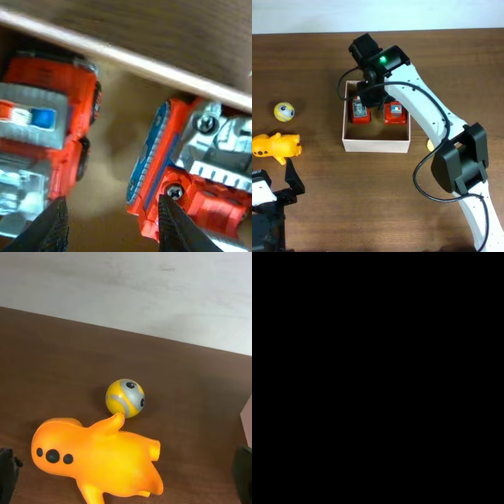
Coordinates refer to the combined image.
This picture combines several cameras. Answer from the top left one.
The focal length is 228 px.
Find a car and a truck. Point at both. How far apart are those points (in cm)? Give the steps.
Car: at (199, 168), depth ≈ 11.8 cm
Truck: at (41, 120), depth ≈ 11.0 cm
Gap in the image plane ≈ 8.3 cm
Depth gap = 11.8 - 11.0 = 0.8 cm
Straight-line distance = √(gap in the image plane² + depth gap²) = √(8.3² + 0.8²) = 8.3 cm
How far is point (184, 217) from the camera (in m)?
0.073
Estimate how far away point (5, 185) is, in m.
0.108
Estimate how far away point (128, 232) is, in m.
0.197
